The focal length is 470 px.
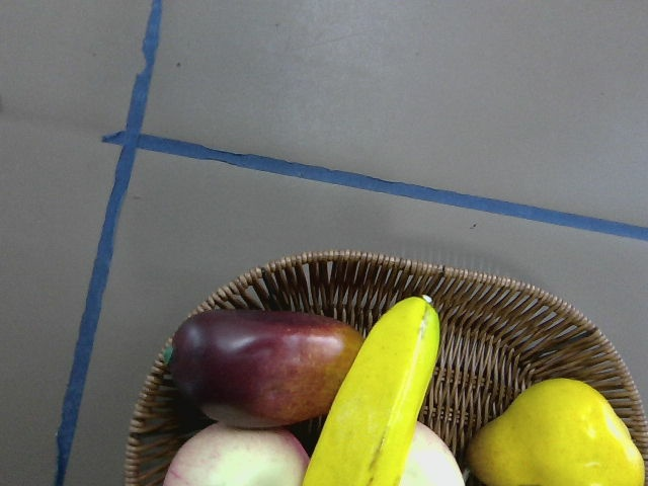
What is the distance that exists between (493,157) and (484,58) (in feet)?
0.25

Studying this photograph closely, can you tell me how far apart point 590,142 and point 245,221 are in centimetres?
26.7

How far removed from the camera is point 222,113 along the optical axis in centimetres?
31.8

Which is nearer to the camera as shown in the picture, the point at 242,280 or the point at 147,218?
the point at 242,280

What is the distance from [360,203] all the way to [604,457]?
0.20m

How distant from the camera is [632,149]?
361mm

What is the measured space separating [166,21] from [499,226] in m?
0.27

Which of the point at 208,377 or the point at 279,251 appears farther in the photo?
the point at 279,251

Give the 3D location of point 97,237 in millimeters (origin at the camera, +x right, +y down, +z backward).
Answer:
(-146, -3, -299)

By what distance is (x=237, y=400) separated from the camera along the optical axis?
23.4 cm

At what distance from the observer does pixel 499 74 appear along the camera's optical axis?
0.35m

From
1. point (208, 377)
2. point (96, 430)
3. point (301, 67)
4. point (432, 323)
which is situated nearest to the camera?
point (208, 377)

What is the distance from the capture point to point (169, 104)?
0.31 m

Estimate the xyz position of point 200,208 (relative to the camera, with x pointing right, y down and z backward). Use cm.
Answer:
(-8.2, -2.2, -31.0)

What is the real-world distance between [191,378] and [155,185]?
135 mm

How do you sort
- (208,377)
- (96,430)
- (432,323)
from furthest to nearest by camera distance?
(96,430), (432,323), (208,377)

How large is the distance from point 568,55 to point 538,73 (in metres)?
0.03

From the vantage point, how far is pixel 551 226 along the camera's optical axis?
345 millimetres

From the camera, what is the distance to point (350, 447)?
210 mm

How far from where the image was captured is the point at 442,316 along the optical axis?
1.017 ft

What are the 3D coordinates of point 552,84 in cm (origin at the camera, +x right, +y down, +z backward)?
(17.3, -12.0, -35.6)

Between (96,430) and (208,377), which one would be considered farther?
(96,430)

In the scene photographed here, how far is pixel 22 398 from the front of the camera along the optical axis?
0.28 metres
